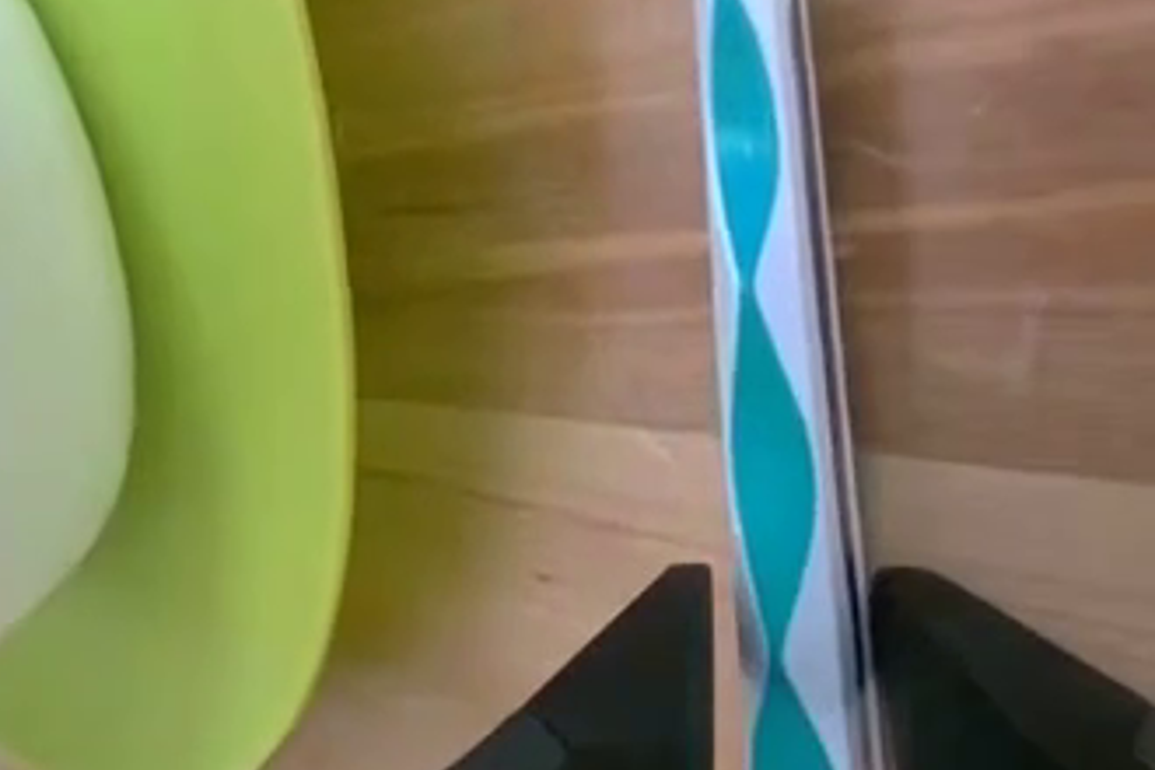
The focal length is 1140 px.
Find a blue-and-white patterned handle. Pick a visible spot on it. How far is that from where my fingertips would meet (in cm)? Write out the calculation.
Where the fingertips would meet: pixel (817, 607), depth ≈ 10.9 cm
Blue-and-white patterned handle: pixel (799, 568), depth ≈ 10.1 cm
Forward = object depth - fingertip depth = 10.1 - 10.9 = -0.8 cm
Right of the fingertips ≈ -0.2 cm
Down from the fingertips ≈ -0.5 cm
Straight-line distance = √(forward² + right² + down²) = √((-0.8)² + (-0.2)² + (-0.5)²) = 1.0 cm
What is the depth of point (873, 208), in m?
0.092
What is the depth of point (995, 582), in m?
0.099
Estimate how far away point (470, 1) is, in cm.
11.0
